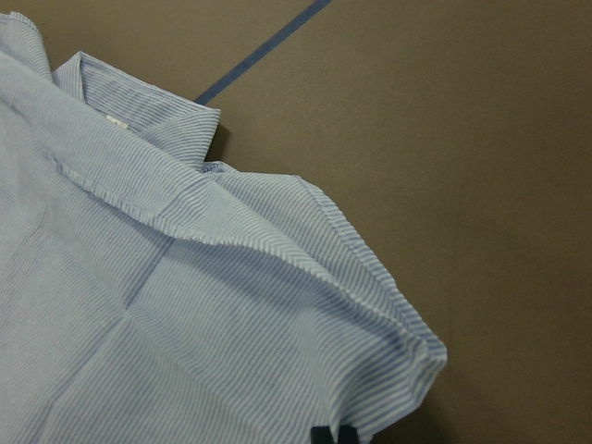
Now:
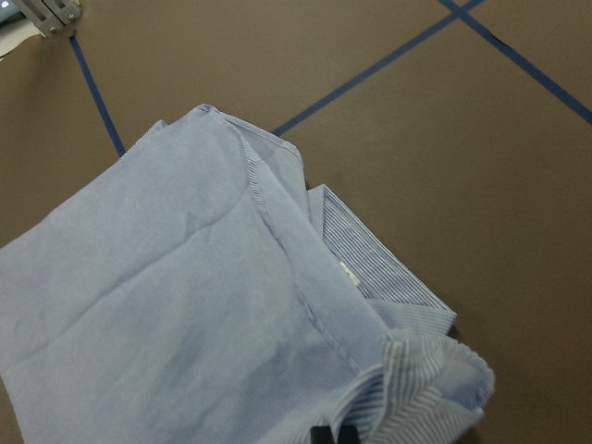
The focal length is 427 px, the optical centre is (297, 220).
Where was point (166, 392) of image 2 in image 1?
out of view
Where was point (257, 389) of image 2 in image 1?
out of view
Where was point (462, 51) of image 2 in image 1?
out of view
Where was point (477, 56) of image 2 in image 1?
out of view
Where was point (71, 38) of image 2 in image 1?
out of view
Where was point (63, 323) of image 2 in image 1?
out of view
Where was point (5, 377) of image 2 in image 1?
out of view
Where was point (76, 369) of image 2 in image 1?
out of view
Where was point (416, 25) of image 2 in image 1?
out of view
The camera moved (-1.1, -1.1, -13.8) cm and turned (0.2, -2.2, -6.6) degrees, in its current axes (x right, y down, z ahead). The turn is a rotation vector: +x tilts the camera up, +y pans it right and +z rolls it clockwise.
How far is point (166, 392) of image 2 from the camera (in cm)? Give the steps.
Match in image 1: out of view, so can't triangulate
Estimated depth ≈ 36.9 cm
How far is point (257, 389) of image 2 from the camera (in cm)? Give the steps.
Match in image 1: out of view, so can't triangulate
Estimated depth ≈ 35.0 cm
